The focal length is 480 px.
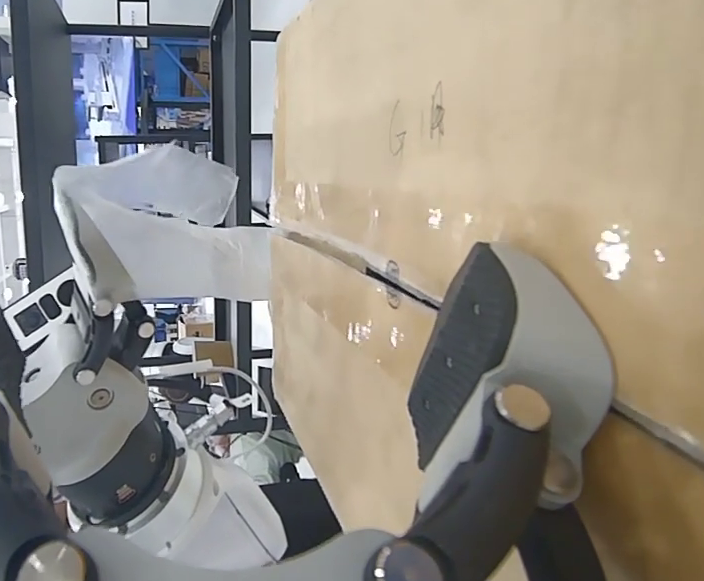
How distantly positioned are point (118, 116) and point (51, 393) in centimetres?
330.9

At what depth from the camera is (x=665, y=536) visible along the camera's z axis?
0.293 feet

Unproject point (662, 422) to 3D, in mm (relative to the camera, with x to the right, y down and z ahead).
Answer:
(48, 21, 87)

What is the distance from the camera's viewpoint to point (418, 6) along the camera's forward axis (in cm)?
13.0

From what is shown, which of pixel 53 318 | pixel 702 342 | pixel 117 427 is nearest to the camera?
pixel 702 342

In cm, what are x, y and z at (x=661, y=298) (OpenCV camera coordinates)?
(4.8, 0.1, 8.4)

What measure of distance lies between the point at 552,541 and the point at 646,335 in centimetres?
3.6

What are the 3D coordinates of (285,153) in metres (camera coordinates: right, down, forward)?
(-0.039, -0.079, 0.280)

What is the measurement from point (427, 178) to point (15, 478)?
0.12 meters

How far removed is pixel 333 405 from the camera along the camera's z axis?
226 mm

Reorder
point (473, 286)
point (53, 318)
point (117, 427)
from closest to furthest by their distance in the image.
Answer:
point (473, 286) < point (117, 427) < point (53, 318)

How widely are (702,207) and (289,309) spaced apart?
0.22m

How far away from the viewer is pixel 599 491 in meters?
0.10

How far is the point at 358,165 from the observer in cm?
18.1

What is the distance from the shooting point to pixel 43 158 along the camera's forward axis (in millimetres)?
672

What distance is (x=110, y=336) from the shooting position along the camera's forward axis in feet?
0.63

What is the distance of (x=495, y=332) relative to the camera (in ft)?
0.30

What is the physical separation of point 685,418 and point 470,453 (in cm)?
3.3

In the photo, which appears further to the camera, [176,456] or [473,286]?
[176,456]

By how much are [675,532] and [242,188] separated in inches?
27.40

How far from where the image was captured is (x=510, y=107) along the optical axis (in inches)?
4.08

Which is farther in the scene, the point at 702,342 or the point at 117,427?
the point at 117,427

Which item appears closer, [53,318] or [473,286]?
[473,286]
